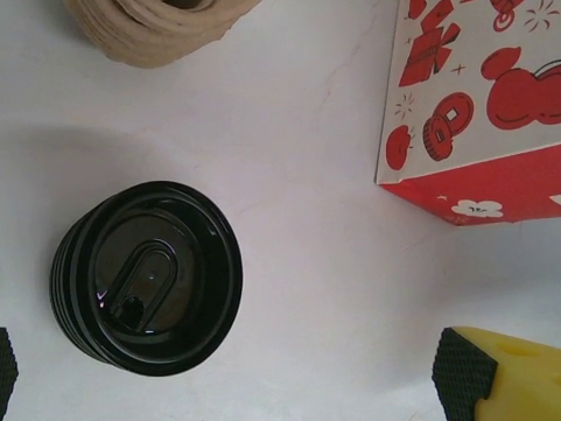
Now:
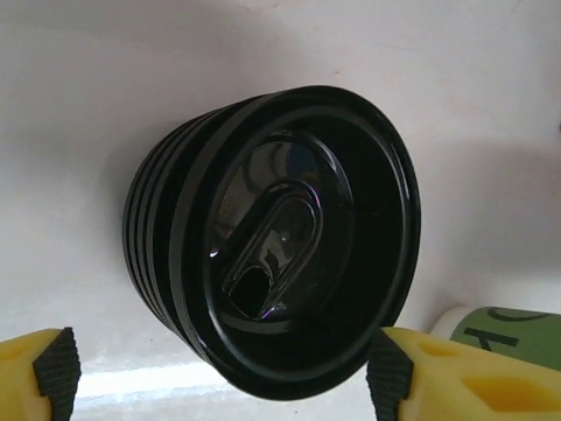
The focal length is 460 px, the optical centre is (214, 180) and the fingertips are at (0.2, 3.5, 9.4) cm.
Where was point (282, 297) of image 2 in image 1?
[157, 316]
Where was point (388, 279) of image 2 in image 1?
[224, 296]
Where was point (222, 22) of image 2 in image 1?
[108, 145]
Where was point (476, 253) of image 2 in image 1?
[324, 278]
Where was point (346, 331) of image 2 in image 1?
[201, 332]
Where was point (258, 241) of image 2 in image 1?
[132, 281]
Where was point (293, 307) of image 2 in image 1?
[168, 323]
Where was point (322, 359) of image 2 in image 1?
[185, 350]
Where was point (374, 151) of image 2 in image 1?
[200, 214]
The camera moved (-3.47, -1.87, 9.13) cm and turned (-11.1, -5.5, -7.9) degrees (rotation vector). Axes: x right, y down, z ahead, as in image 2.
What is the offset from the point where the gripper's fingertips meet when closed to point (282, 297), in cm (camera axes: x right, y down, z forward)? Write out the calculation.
Same point in image 1: (157, 316)
Lens distortion: small
Without the rotation = (157, 316) rotated by (11.1, 5.5, 7.9) degrees = (191, 217)
Disparity in x = 191 - 282 = -91 px
Pixels from centre = 191 - 214 = -23 px
Depth = (focal length * move right - pixels from centre * move ahead) / disparity = (460 * (-3.47) - (-23) * 9.13) / (-91) = (-1596.2 - (-209.99)) / (-91) = -1386.21 / (-91) = 15.2 cm
Right of the camera = (x - centre x) * depth / focal length = (282 - 214) * 15.2 / 460 = 2.2 cm
Down from the camera = (y - centre y) * depth / focal length = (297 - 180) * 15.2 / 460 = 3.9 cm
Offset = (right, down, depth) - fingertips = (2.2, 3.9, 15.2) - (0.2, 3.5, 9.4) = (2.0, 0.4, 5.8) cm
Between the fingers? no
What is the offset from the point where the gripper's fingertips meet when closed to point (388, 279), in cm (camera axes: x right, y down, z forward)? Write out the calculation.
Same point in image 1: (224, 296)
Lens distortion: small
Without the rotation = (224, 296) rotated by (11.1, 5.5, 7.9) degrees = (258, 208)
Disparity in x = 258 - 388 = -130 px
Pixels from centre = 258 - 214 = 44 px
Depth = (focal length * move right - pixels from centre * move ahead) / disparity = (460 * (-3.47) - 44 * 9.13) / (-130) = (-1596.2 - 401.72) / (-130) = -1997.92 / (-130) = 15.4 cm
Right of the camera = (x - centre x) * depth / focal length = (388 - 214) * 15.4 / 460 = 5.8 cm
Down from the camera = (y - centre y) * depth / focal length = (279 - 180) * 15.4 / 460 = 3.3 cm
Offset = (right, down, depth) - fingertips = (5.8, 3.3, 15.4) - (0.2, 3.5, 9.4) = (5.6, -0.2, 6.0) cm
Between the fingers? no
